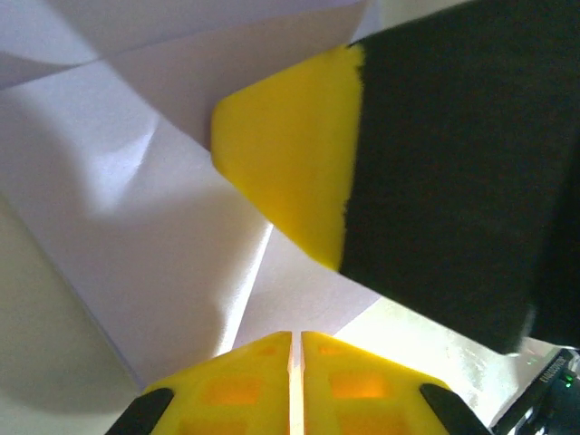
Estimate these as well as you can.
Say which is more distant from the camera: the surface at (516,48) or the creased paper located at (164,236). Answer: The creased paper located at (164,236) is the farther one.
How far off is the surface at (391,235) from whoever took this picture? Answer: The camera is 5.4 centimetres from the surface at (391,235).
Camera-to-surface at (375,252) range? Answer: Approximately 5.6 centimetres.
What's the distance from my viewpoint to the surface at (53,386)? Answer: About 7.6 centimetres from the camera.
